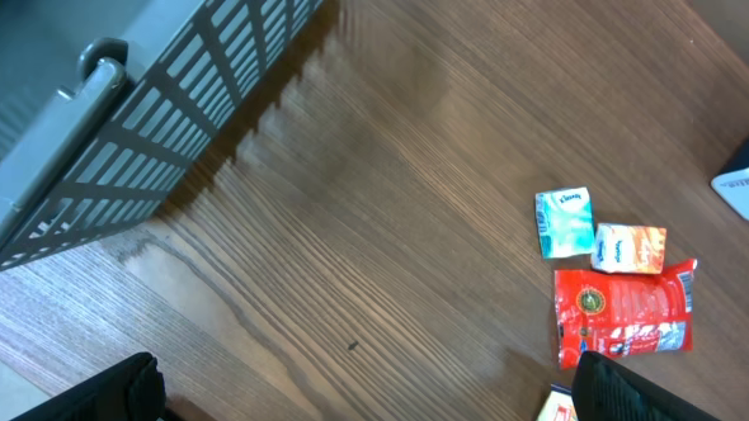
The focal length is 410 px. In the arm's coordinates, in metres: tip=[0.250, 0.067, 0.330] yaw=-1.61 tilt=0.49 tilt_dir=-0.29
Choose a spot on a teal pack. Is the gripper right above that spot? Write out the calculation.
Teal pack: pixel (561, 204)
Going straight down, the gripper lands at: (326, 265)
Offset right in the image ~ 0.248 m
Offset up in the image ~ 0.067 m
Image right, in the arm's axes = (cos(yaw), sin(yaw)) = (cos(-1.61), sin(-1.61)) = (-0.039, -0.999)
Image up, in the arm's axes = (-sin(yaw), cos(yaw)) = (0.999, -0.039)
Move = offset right * image right + offset up * image up = 0.248 * (-0.039, -0.999) + 0.067 * (0.999, -0.039) = (0.057, -0.250) m
Target = tip + move = (0.250, 0.067) + (0.057, -0.250) = (0.307, -0.183) m
Distance to move = sqrt(0.057**2 + (-0.250)**2) = 0.256 m
Lined up (within 0.02 m)? 0.256 >= 0.02, so no
